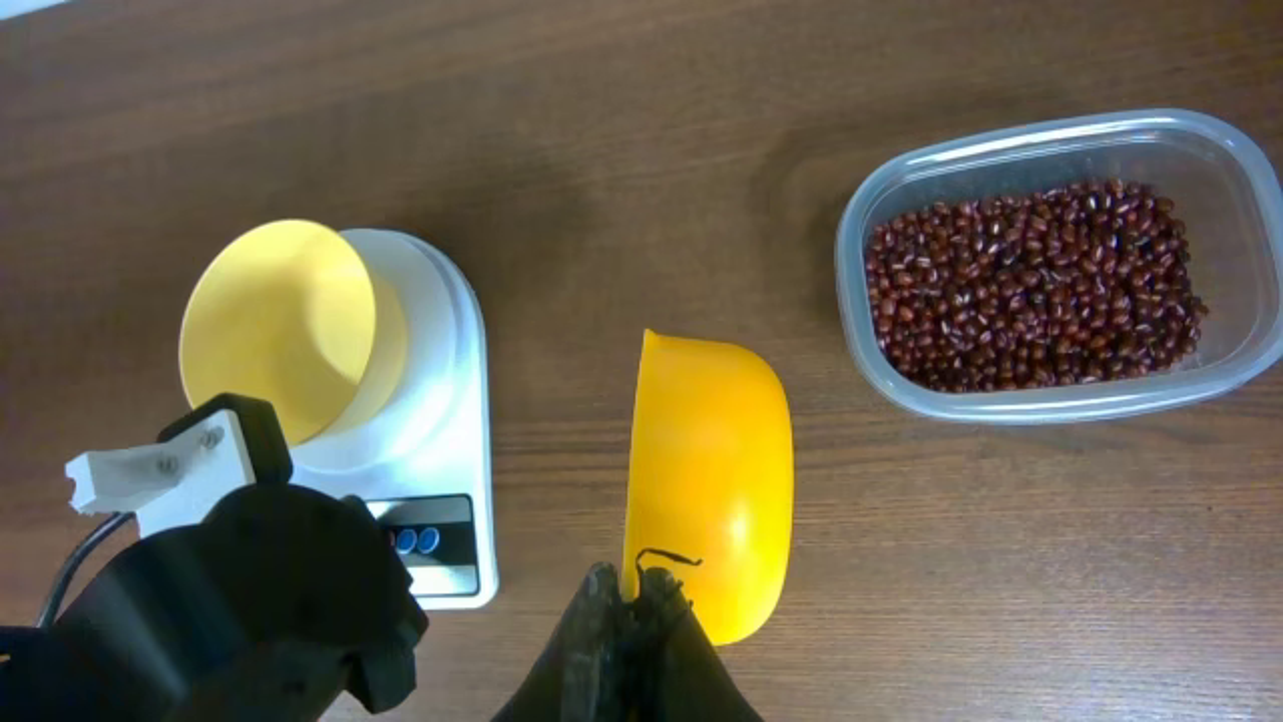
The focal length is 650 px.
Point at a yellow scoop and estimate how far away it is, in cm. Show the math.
Position in the image: (710, 462)
Edges: (630, 483), (790, 494)
Size in the image = √((790 − 630)² + (494 − 483)²) = 160 px
True size ≈ 2.9 cm
Distance = focal length × true size / size in the image = 650 × 2.9 / 160 = 11.8 cm
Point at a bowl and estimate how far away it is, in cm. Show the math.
Position in the image: (1177, 151)
Edges: (1045, 124), (1082, 420)
Size in the image = √((1082 − 1045)² + (420 − 124)²) = 298 px
True size ≈ 12.3 cm
Distance = focal length × true size / size in the image = 650 × 12.3 / 298 = 26.8 cm
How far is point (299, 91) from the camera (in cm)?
46.3
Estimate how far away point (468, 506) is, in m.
0.354
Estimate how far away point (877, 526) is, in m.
0.325
